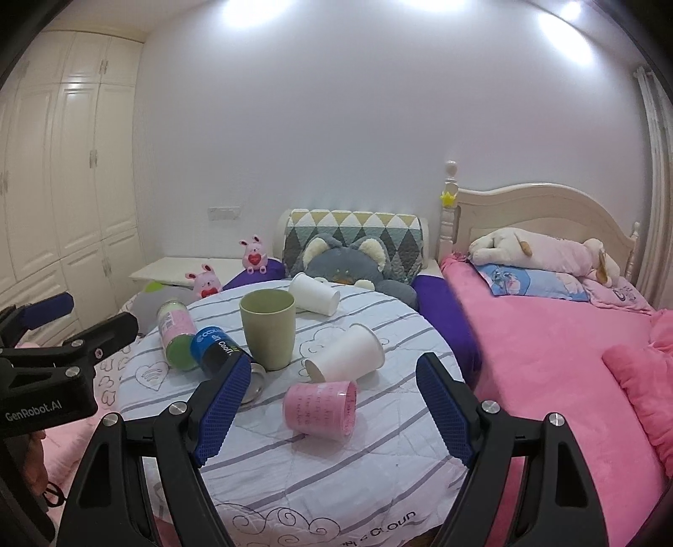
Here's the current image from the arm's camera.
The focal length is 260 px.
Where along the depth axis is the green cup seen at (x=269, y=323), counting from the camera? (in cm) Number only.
32.0
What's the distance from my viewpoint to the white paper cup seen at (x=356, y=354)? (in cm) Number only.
31.7
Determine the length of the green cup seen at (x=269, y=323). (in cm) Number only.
12.0
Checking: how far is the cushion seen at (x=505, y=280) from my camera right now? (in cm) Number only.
90.8
